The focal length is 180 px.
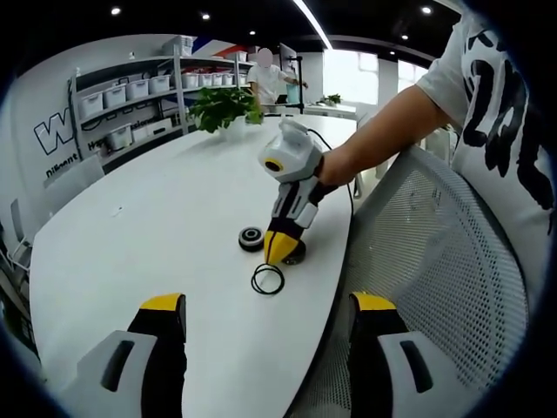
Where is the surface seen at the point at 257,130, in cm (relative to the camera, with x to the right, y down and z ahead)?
(-11.3, -50.9, 106.6)

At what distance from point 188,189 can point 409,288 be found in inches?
21.05

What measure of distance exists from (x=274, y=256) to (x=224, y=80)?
11.764ft

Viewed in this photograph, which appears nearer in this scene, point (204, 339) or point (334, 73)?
point (204, 339)

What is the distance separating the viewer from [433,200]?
0.570ft

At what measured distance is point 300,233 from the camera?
9.63 inches

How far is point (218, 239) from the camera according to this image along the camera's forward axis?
31.6cm

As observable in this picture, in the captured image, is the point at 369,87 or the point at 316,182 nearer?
the point at 316,182

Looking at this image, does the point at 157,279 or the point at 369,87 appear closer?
the point at 157,279

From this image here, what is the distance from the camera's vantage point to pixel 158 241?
31.1 cm

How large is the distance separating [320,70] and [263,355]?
5749 millimetres

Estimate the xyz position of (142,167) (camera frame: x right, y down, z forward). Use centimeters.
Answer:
(-64.0, -21.3, 70.1)

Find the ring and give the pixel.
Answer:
(267, 279)

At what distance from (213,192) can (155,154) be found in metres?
0.733

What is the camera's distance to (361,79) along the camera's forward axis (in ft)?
12.094

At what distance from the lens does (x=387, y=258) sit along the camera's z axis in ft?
0.729

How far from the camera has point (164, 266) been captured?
26.2cm

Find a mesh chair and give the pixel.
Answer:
(435, 260)

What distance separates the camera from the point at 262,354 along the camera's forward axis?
0.162 meters
